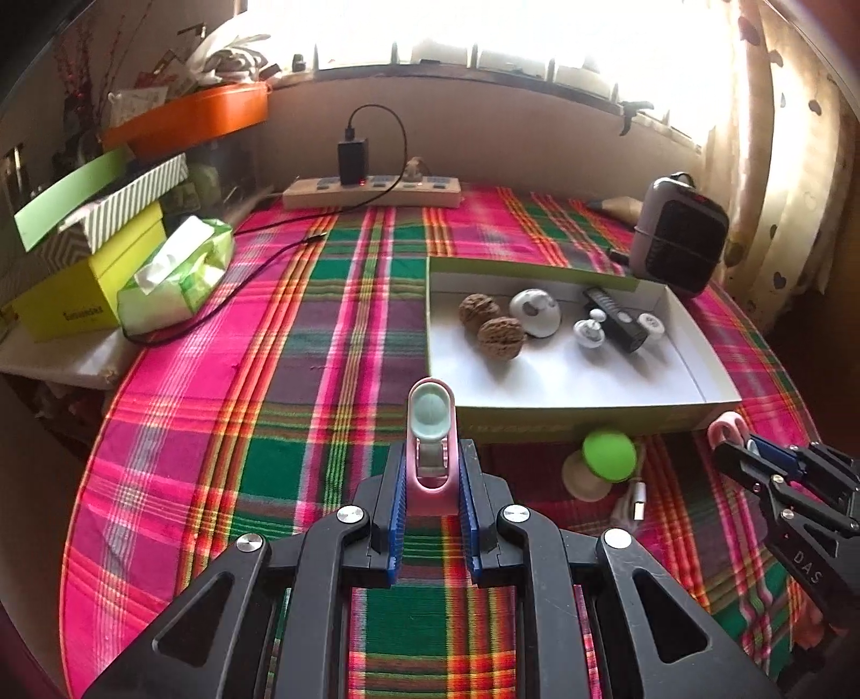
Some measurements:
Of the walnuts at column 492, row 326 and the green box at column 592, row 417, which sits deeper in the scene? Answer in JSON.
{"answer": "walnuts"}
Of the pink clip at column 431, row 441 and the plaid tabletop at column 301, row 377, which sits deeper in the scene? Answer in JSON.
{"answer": "plaid tabletop"}
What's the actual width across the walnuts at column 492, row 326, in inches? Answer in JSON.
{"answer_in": 1.2}
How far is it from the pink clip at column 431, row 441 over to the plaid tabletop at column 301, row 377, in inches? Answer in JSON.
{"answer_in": 5.2}
